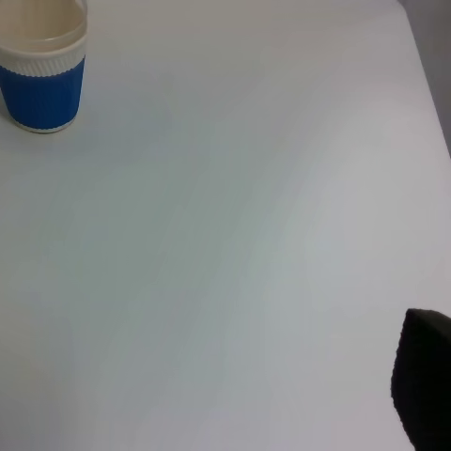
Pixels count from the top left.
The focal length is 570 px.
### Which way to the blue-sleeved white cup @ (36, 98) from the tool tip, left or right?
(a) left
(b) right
(a) left

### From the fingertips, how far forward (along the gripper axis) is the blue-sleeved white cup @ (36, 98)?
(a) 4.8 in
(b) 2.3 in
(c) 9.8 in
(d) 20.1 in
(c) 9.8 in

